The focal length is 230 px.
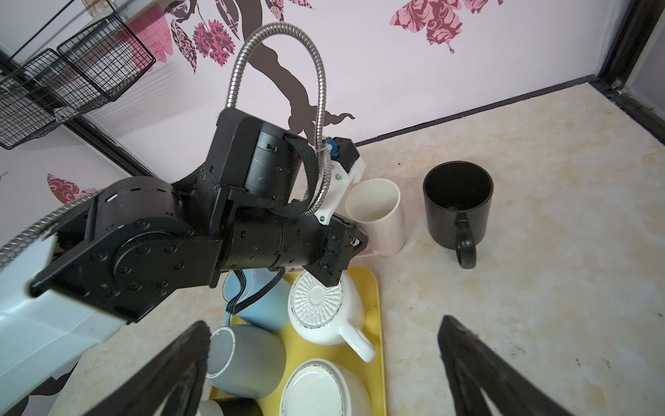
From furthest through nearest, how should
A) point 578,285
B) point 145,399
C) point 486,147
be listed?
point 486,147, point 578,285, point 145,399

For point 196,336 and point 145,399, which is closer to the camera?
point 145,399

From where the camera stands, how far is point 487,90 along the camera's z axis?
0.501 meters

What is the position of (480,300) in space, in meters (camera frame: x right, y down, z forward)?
(0.206, 0.126, 0.303)

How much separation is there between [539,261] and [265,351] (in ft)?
1.256

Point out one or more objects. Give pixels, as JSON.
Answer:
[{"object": "cream mug", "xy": [378, 212]}]

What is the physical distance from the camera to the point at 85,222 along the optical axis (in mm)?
145

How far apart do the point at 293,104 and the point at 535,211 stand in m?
0.513

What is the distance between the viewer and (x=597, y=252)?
284 millimetres

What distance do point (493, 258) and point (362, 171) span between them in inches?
8.86

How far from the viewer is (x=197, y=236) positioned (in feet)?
0.513

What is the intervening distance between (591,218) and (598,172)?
0.079m

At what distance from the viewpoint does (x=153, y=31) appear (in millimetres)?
491

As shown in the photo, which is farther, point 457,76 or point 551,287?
point 457,76

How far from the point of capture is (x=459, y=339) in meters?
0.081

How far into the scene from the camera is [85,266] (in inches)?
4.73

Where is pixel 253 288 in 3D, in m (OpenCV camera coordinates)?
(-0.098, 0.121, 0.329)

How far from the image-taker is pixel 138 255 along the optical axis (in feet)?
0.429
